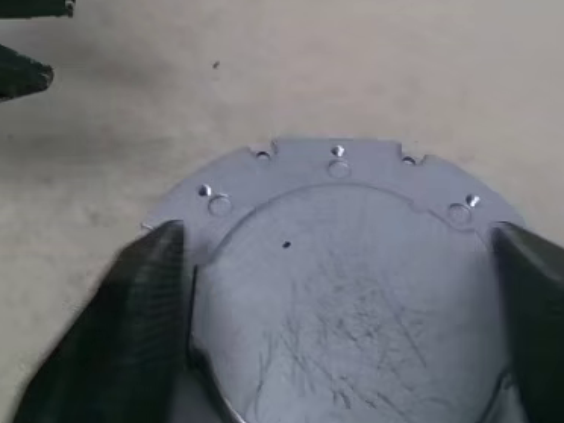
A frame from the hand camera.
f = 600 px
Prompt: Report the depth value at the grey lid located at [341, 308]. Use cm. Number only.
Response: 10.1

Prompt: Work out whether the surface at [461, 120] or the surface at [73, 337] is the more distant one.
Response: surface at [461, 120]

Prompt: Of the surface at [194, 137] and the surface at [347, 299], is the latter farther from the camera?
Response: no

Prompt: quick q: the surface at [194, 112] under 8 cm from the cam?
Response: no

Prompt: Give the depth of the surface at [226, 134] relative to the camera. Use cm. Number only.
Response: 14.5

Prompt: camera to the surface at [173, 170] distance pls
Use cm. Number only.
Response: 14.0

